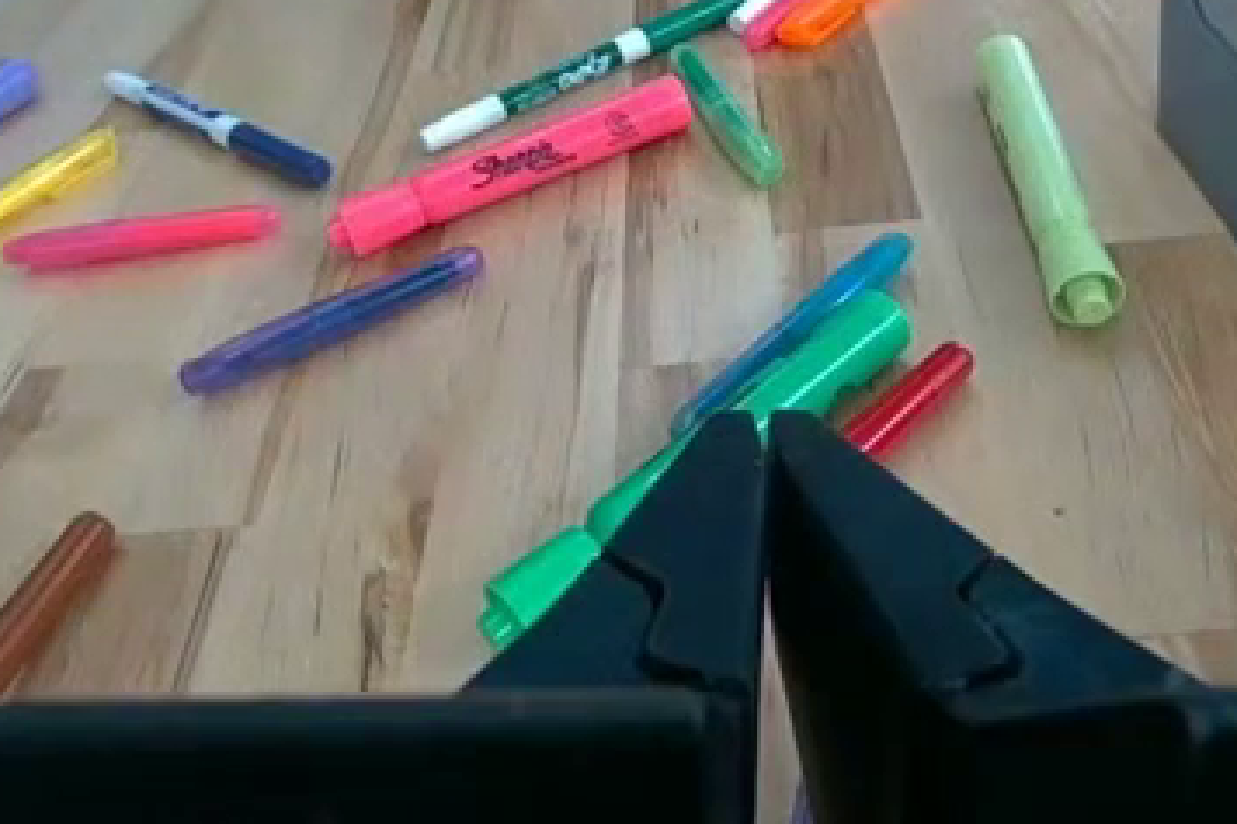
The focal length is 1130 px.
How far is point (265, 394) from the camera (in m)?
0.31
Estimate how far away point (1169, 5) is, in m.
0.32
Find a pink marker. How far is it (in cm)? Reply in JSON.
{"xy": [383, 213], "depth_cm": 34.3}
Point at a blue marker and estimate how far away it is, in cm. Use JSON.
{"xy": [231, 133], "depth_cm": 39.8}
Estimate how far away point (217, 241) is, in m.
0.36
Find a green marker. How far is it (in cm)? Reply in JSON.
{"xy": [700, 15], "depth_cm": 42.2}
